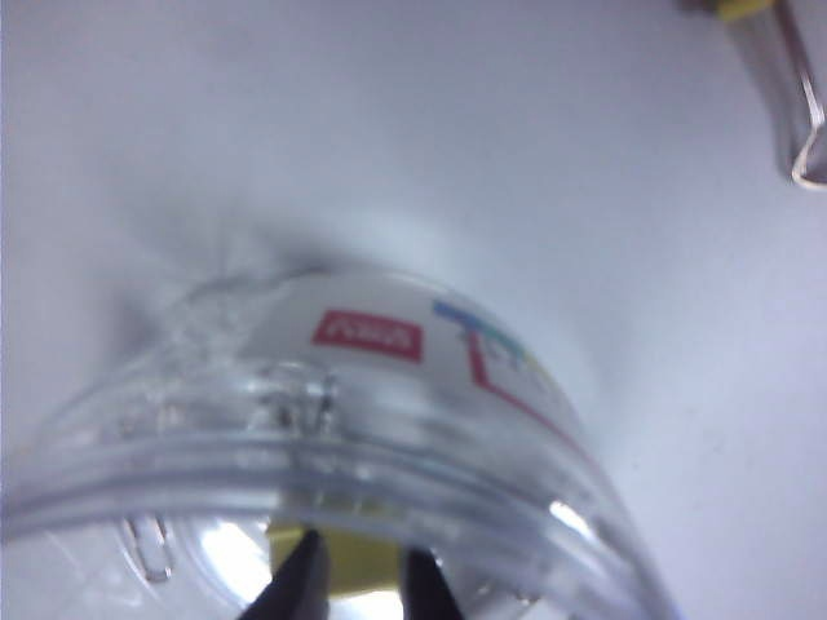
The fingertips will meet the yellow clip near column 359, row 559 after a gripper-frame move of 0.3 cm left, 1.5 cm down and 0.9 cm forward.
